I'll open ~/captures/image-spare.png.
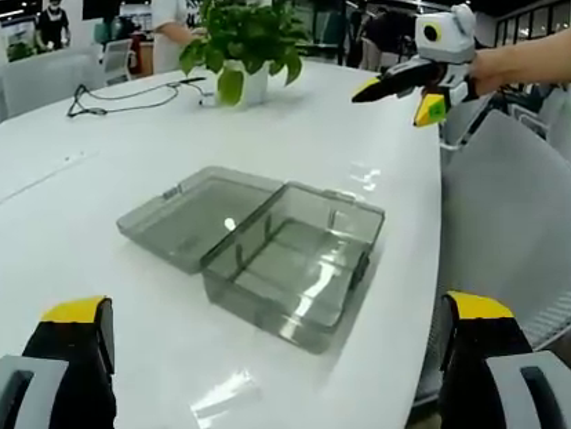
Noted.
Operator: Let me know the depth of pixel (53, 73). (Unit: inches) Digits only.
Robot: 29.4
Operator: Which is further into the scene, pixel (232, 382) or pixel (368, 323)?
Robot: pixel (368, 323)
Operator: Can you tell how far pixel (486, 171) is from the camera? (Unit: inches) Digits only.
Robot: 13.6
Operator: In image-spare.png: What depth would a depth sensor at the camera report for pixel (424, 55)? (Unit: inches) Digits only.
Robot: 12.7
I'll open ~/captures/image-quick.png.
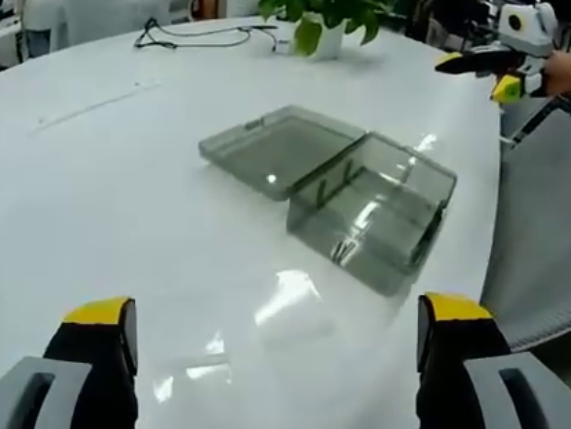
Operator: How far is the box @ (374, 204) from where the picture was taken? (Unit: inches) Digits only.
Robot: 11.6
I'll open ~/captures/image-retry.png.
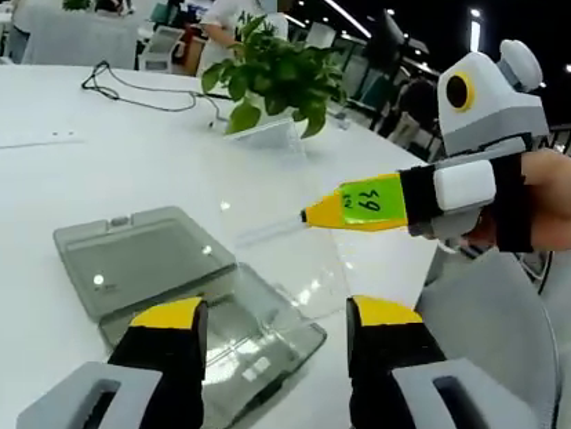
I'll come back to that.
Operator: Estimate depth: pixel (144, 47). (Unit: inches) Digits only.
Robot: 85.7
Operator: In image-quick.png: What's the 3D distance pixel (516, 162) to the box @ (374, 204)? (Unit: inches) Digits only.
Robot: 12.7
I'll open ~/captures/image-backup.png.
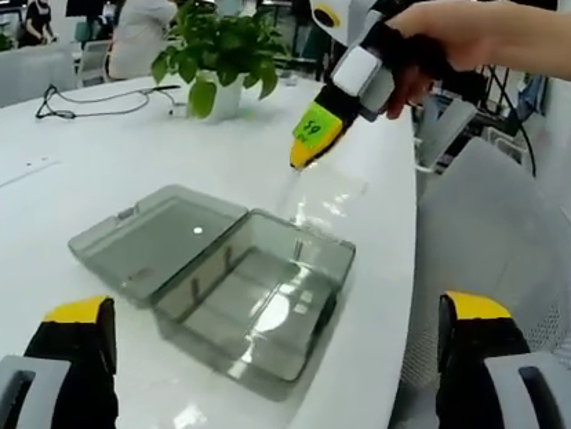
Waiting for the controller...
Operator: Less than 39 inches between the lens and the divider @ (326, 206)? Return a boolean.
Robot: True
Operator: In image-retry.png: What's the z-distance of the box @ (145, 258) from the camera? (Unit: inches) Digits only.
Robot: 10.4
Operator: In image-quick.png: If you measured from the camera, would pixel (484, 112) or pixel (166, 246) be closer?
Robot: pixel (166, 246)
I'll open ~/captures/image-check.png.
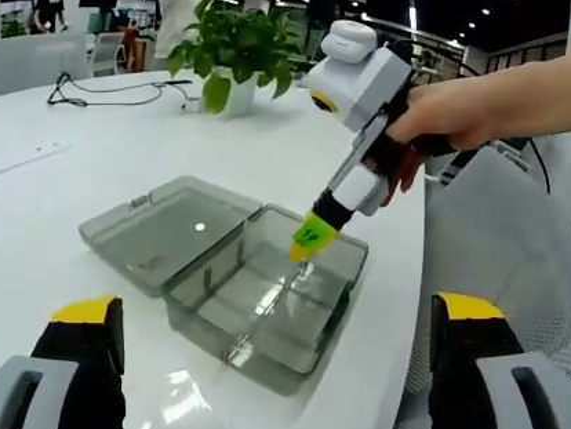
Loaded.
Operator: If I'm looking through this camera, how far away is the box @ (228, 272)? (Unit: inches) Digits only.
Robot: 10.5
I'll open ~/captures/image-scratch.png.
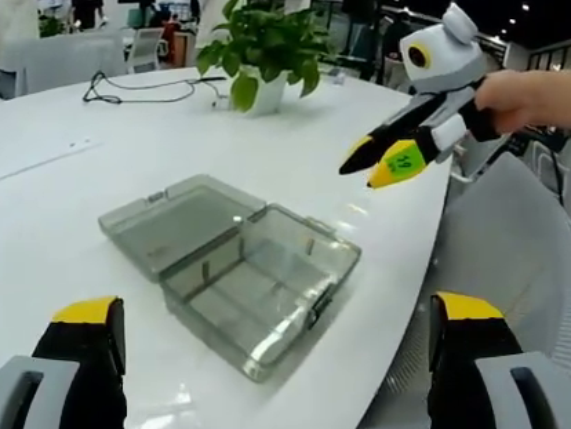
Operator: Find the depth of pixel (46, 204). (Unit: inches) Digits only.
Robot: 11.7
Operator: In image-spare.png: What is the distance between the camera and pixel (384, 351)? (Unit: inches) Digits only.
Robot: 8.3
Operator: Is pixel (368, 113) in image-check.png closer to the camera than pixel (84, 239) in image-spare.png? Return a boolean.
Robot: True
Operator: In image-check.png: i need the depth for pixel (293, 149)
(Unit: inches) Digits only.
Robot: 23.2
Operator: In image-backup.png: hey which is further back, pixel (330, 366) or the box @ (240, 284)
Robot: box @ (240, 284)
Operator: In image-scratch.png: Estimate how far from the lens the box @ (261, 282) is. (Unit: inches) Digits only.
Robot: 11.3
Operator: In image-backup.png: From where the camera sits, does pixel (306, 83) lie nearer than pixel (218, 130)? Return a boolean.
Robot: False
